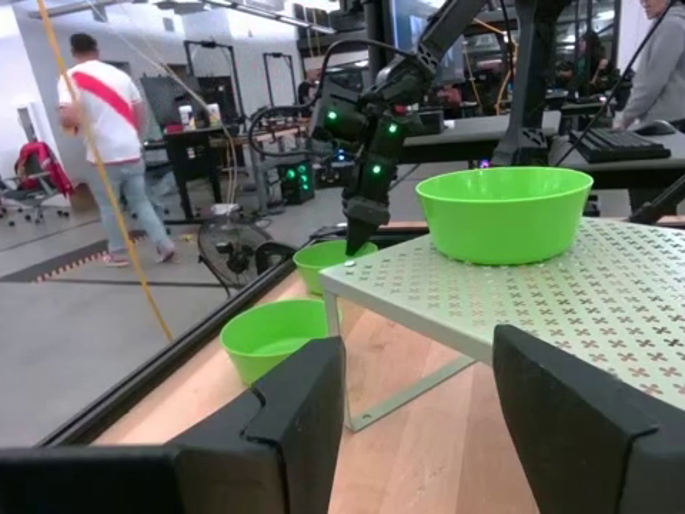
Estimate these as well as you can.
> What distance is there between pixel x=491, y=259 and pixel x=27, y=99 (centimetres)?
Around 629.6 cm, point to point.
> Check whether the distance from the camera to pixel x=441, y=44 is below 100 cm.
yes
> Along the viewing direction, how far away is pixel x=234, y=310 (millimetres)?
I'd say 567 mm.
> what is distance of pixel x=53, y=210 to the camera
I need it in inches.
The camera is 213.0 in from pixel x=53, y=210.
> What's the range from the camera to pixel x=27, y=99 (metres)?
Around 5.227 m.
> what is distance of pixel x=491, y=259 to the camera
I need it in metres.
Close to 0.293 m.
